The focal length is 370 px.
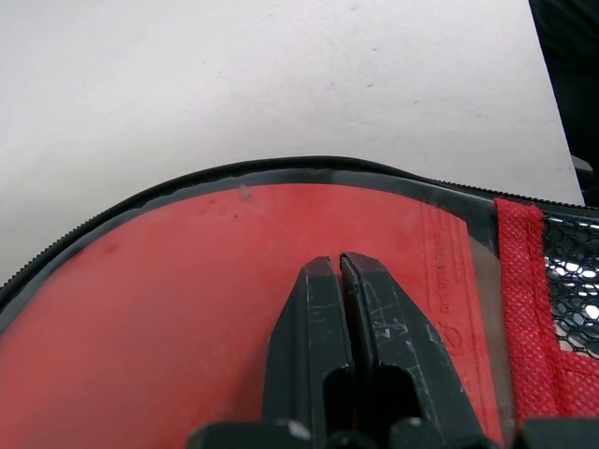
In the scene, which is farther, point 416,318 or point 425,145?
point 425,145

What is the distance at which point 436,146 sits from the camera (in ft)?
0.499

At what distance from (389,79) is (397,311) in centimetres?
14.5

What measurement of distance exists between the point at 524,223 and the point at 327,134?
0.297 feet

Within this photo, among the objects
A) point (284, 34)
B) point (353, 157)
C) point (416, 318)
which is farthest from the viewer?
point (284, 34)

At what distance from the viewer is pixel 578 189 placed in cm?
13.3

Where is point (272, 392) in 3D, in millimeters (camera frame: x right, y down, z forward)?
(-4, 27, 60)

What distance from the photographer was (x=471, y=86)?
0.170 m

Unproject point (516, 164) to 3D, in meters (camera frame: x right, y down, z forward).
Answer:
(0.083, -0.024, 0.140)

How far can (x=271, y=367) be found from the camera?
0.065m

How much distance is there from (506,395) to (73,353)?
0.373 feet

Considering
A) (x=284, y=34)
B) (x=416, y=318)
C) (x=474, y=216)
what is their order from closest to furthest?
(x=416, y=318)
(x=474, y=216)
(x=284, y=34)

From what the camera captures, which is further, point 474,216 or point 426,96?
point 426,96

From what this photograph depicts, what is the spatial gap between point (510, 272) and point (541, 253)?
0.44 inches

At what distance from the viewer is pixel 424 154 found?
0.495 feet

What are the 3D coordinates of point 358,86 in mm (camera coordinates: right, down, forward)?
(30, -70, 184)

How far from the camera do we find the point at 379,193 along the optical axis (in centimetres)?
12.5

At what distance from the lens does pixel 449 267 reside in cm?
10.6

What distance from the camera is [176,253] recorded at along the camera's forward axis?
0.120m

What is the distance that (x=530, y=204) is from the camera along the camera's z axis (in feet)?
0.363

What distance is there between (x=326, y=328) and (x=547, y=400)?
55mm
